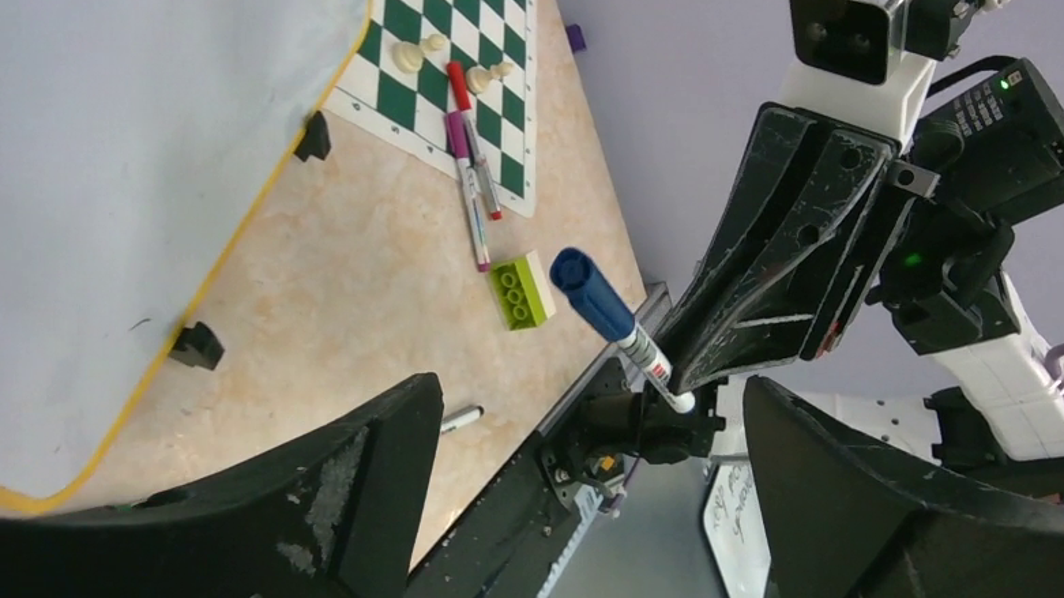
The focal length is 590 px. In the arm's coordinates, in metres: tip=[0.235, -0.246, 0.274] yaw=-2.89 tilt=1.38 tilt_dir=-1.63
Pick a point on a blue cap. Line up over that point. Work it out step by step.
Blue cap: pixel (575, 277)
Spot straight below the gripper: (126, 450)
Error right in the picture ~ -0.009 m (as if seen from straight overhead; perspective puts the point's pixel right of the landing spot)
Error up in the picture ~ 0.027 m
Picture right, in the arm's axes = (cos(yaw), sin(yaw)) = (cos(-2.89), sin(-2.89)) = (-0.969, -0.249)
Picture up, in the arm's axes = (-sin(yaw), cos(yaw)) = (0.249, -0.969)
Move = error right * picture right + error up * picture up = -0.009 * (-0.969, -0.249) + 0.027 * (0.249, -0.969) = (0.015, -0.024) m
Goal = tip + move = (0.235, -0.246) + (0.015, -0.024) = (0.250, -0.270) m
Length of the move = sqrt(0.015**2 + (-0.024)**2) = 0.028 m
Lined up before the move (within 0.02 m)? 0.028 >= 0.02, so no
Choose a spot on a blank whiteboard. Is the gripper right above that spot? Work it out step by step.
Blank whiteboard: pixel (166, 82)
Spot straight below the gripper: (126, 450)
Error right in the picture ~ -0.058 m (as if seen from straight overhead; perspective puts the point's pixel right of the landing spot)
Error up in the picture ~ 0.124 m
Picture right, in the arm's axes = (cos(yaw), sin(yaw)) = (cos(-2.89), sin(-2.89)) = (-0.969, -0.249)
Picture up, in the arm's axes = (-sin(yaw), cos(yaw)) = (0.249, -0.969)
Move = error right * picture right + error up * picture up = -0.058 * (-0.969, -0.249) + 0.124 * (0.249, -0.969) = (0.087, -0.106) m
Goal = tip + move = (0.235, -0.246) + (0.087, -0.106) = (0.322, -0.352) m
Length of the move = sqrt(0.087**2 + (-0.106)**2) = 0.137 m
Lined up (within 0.02 m)? 0.137 >= 0.02, so no
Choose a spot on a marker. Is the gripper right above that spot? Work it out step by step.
Marker: pixel (459, 147)
Spot straight below the gripper: (126, 450)
Error right in the picture ~ 0.182 m
Error up in the picture ~ 0.274 m
Picture right, in the arm's axes = (cos(yaw), sin(yaw)) = (cos(-2.89), sin(-2.89)) = (-0.969, -0.249)
Picture up, in the arm's axes = (-sin(yaw), cos(yaw)) = (0.249, -0.969)
Move = error right * picture right + error up * picture up = 0.182 * (-0.969, -0.249) + 0.274 * (0.249, -0.969) = (-0.108, -0.311) m
Goal = tip + move = (0.235, -0.246) + (-0.108, -0.311) = (0.127, -0.557) m
Length of the move = sqrt((-0.108)**2 + (-0.311)**2) = 0.329 m
Lined up (within 0.02 m)? 0.329 >= 0.02, so no
